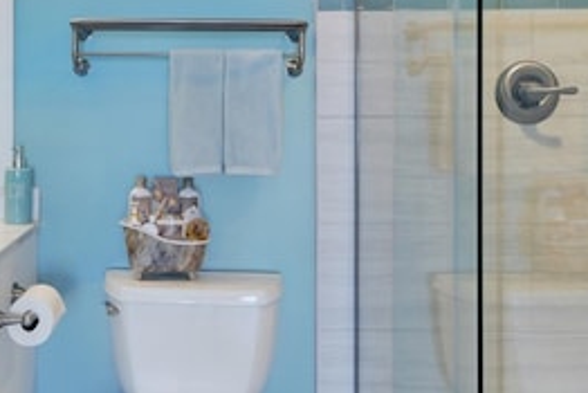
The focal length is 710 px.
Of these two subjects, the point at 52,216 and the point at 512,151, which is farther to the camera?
the point at 52,216

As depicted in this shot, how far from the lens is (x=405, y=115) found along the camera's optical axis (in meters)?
1.76

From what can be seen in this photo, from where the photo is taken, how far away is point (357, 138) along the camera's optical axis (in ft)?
6.79

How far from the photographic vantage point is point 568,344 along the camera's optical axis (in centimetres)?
164

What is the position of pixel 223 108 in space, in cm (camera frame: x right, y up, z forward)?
(-20, 24, 191)

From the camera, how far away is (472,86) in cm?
143

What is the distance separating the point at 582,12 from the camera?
1.53 meters

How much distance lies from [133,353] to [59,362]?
13.7 inches

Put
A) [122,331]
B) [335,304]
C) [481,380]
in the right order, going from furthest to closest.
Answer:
1. [335,304]
2. [122,331]
3. [481,380]

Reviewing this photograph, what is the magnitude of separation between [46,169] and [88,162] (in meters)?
0.12

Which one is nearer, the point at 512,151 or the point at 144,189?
the point at 512,151

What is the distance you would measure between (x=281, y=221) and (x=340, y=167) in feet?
0.75

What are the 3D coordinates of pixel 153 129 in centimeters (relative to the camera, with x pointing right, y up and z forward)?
(-41, 19, 199)

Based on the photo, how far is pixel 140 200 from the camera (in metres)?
1.91

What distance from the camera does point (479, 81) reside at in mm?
1412

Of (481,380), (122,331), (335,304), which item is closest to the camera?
(481,380)

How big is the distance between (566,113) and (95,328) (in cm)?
132

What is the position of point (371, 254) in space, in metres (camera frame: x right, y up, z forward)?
(0.20, -0.16, 2.01)

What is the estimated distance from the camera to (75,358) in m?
1.99

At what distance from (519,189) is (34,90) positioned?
129 cm

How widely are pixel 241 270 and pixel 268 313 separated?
0.25m

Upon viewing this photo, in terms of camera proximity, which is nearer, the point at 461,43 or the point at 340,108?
the point at 461,43

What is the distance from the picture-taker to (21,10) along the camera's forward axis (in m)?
1.91
